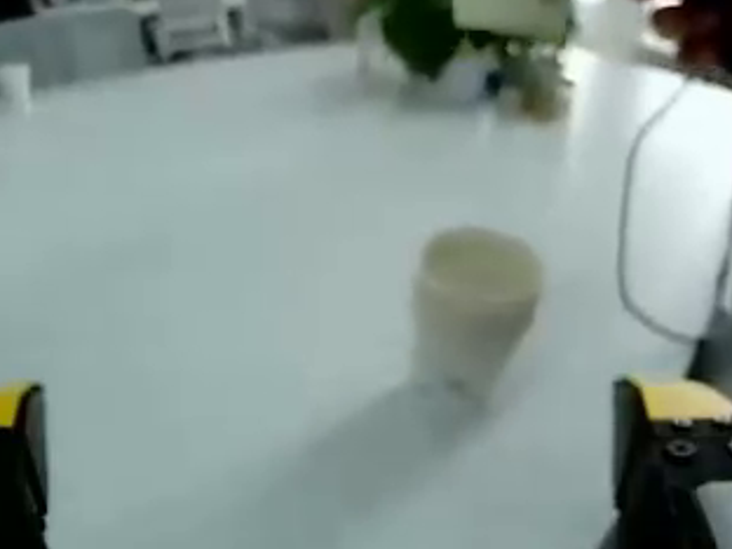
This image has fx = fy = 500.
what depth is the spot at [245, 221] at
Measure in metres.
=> about 0.539 metres
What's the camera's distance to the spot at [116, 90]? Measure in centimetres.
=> about 97.0 centimetres
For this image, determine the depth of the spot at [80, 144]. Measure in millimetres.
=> about 696 millimetres
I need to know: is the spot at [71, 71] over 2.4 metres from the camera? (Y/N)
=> N
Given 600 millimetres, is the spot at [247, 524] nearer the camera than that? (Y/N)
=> Y
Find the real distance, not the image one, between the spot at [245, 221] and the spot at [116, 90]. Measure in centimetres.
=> about 69.9 centimetres
